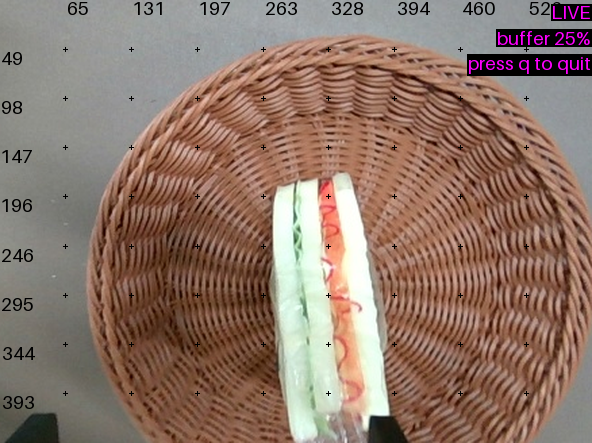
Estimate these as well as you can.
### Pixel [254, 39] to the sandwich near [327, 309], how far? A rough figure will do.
Approximately 18 cm.

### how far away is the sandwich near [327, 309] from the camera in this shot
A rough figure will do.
Approximately 27 cm.

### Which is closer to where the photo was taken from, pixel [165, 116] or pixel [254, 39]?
Pixel [165, 116].

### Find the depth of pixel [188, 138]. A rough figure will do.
Approximately 30 cm.

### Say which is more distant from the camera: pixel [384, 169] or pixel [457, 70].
Pixel [384, 169].

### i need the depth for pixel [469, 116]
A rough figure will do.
Approximately 30 cm.

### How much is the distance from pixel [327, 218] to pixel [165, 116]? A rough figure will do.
Approximately 11 cm.

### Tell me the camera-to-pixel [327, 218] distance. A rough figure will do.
Approximately 30 cm.

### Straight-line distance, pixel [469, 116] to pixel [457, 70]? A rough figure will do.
Approximately 3 cm.

